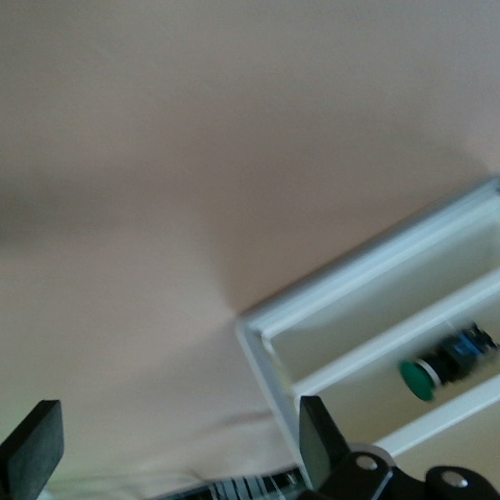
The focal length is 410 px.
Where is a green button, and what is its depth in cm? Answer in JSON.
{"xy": [445, 359], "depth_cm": 35.6}
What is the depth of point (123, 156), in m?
0.247
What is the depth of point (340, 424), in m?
0.353
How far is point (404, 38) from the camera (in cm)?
25.1
